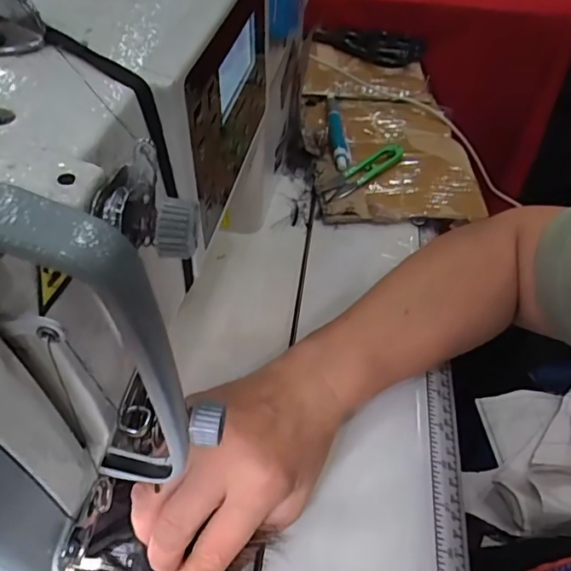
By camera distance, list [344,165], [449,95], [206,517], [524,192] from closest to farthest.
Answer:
1. [206,517]
2. [344,165]
3. [449,95]
4. [524,192]

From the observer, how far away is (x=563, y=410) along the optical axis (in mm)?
666

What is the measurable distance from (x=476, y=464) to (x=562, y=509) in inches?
3.99

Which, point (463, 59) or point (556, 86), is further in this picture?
point (556, 86)

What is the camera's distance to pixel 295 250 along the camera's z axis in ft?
1.398

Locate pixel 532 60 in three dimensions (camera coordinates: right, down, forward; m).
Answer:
(0.330, -0.302, 0.692)

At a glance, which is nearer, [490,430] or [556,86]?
[490,430]

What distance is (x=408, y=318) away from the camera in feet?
1.065

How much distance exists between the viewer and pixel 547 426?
25.76 inches

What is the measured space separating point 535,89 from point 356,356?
0.641 meters

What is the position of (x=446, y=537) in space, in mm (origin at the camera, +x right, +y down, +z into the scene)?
(91, 142, 291)

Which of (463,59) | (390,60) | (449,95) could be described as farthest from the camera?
(449,95)

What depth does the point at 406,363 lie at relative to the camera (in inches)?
12.35

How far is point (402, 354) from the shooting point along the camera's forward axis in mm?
310

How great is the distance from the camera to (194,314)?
1.203 feet

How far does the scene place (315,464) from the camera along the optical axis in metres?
0.259

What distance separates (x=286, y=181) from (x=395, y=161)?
0.104 m

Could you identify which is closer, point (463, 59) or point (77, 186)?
point (77, 186)

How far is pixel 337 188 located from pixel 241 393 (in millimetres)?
246

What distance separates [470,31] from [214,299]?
0.485 meters

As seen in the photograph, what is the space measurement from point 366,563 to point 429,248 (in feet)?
0.680

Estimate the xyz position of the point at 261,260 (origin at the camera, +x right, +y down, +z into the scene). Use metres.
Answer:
(-0.020, -0.020, 0.416)

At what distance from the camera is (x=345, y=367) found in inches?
11.52
